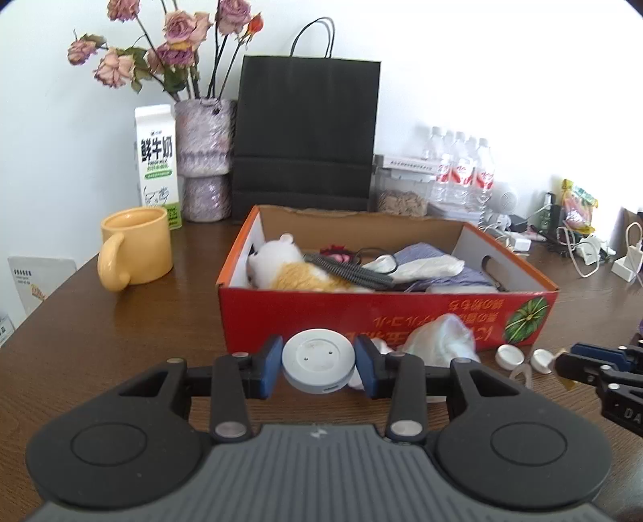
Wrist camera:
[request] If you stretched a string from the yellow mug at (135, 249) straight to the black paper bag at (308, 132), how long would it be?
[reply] about 35.1 cm
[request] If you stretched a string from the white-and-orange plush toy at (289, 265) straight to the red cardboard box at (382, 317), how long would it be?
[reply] about 9.7 cm
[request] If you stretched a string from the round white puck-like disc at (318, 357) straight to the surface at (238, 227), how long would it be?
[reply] about 45.1 cm
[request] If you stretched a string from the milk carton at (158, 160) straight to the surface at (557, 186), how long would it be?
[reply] about 101.4 cm
